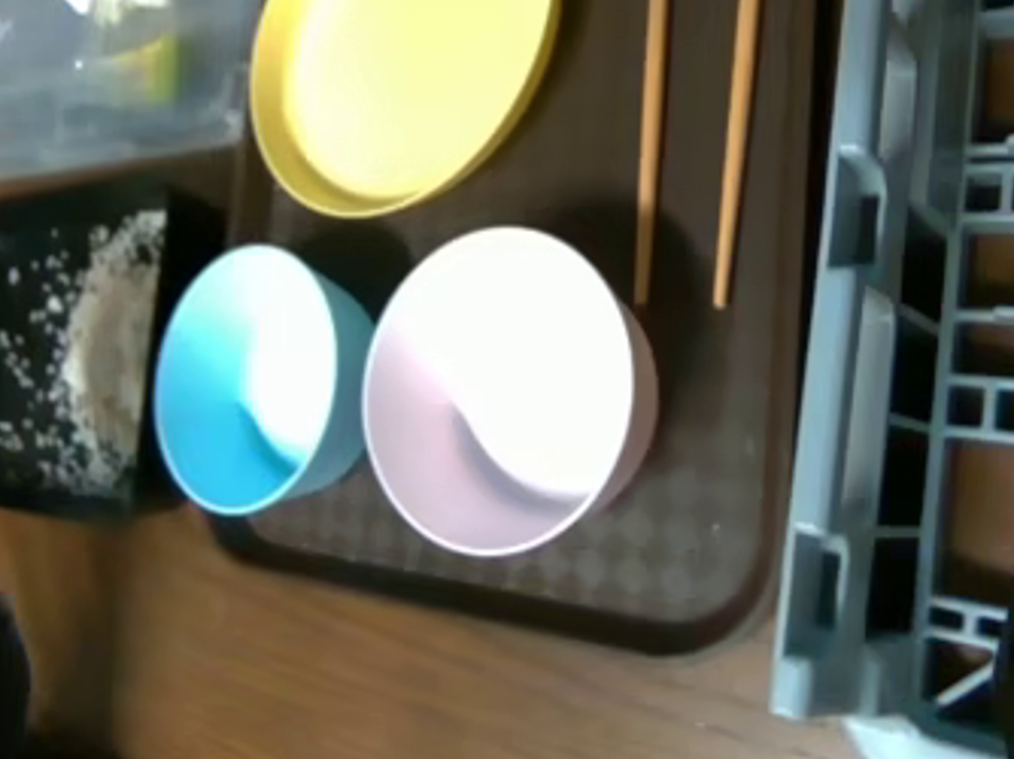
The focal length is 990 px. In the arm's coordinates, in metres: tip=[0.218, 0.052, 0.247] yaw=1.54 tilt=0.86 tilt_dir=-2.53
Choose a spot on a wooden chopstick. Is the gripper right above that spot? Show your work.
Wooden chopstick: pixel (748, 37)
Going straight down, the gripper lands at: (973, 582)
Error right in the image: about -0.057 m
Error up in the image: about 0.194 m
Image right, in the arm's axes = (cos(yaw), sin(yaw)) = (cos(1.54), sin(1.54)) = (0.031, 1.000)
Image up, in the arm's axes = (-sin(yaw), cos(yaw)) = (-1.000, 0.031)
Move = error right * image right + error up * image up = -0.057 * (0.031, 1.000) + 0.194 * (-1.000, 0.031) = (-0.196, -0.051) m
New position = tip + move = (0.218, 0.052) + (-0.196, -0.051) = (0.022, 0.001) m
Length of the move = sqrt((-0.196)^2 + (-0.051)^2) = 0.203 m
Lined up (within 0.02 m)? 0.203 >= 0.02, so no
